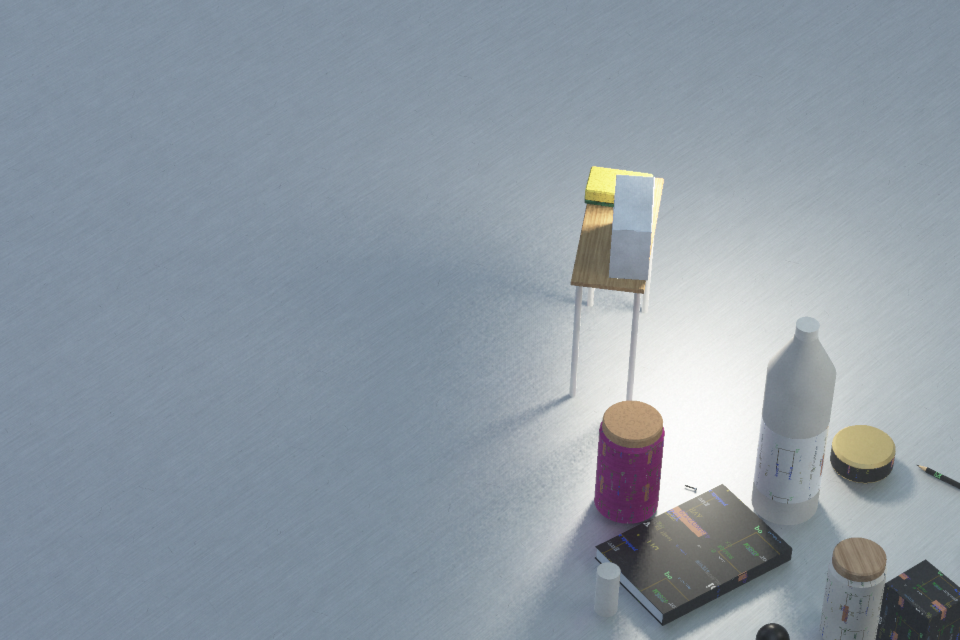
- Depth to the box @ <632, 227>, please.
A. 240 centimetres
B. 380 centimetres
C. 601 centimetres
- B
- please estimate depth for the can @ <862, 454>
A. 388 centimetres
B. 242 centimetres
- A
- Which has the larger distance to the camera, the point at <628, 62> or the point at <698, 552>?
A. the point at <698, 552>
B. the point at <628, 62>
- B
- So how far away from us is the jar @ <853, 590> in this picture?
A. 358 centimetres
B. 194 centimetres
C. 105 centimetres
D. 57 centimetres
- A
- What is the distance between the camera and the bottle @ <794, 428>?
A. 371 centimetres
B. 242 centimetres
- A
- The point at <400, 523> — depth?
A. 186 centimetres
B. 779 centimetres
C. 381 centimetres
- C
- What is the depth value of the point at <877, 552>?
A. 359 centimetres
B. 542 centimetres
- A
